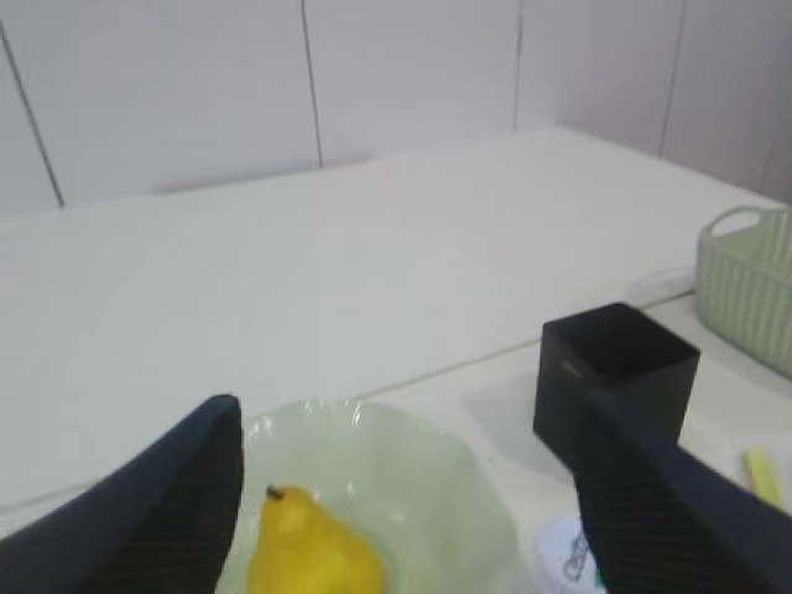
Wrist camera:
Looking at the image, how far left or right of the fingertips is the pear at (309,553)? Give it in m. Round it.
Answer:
The left-right offset of the pear at (309,553) with respect to the end effector is 0.05 m to the left.
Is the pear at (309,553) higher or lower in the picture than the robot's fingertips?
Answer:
In the picture, the pear at (309,553) appears lower than the robot's fingertips.
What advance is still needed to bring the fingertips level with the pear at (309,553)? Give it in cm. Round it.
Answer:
The approach-axis offset between the TCP and the pear at (309,553) is 13 cm.
